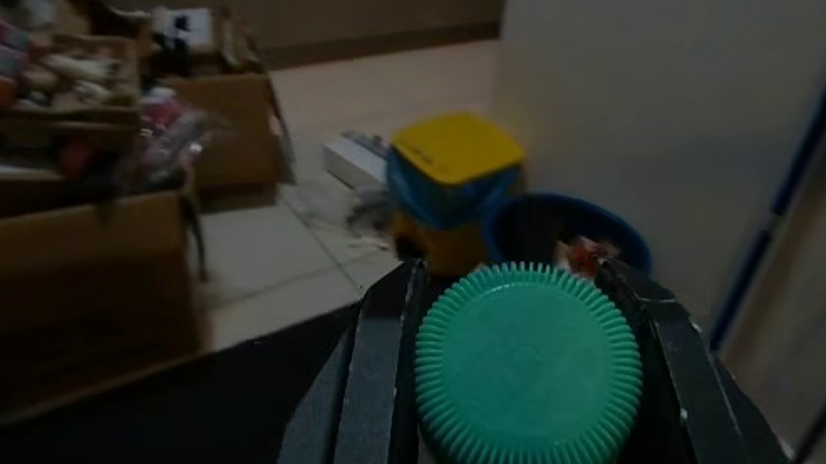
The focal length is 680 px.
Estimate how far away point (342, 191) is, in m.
1.57
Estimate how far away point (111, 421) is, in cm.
88.4
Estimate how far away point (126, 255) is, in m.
0.98
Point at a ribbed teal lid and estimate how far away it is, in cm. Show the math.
Pixel: (526, 350)
Opposite edges: (418, 386), (640, 386)
Size in pixels = 640 - 418 = 222 px
Actual size ≈ 2.6 cm
Distance = focal length · actual size / size in pixels = 680 · 2.6 / 222 = 8.0 cm
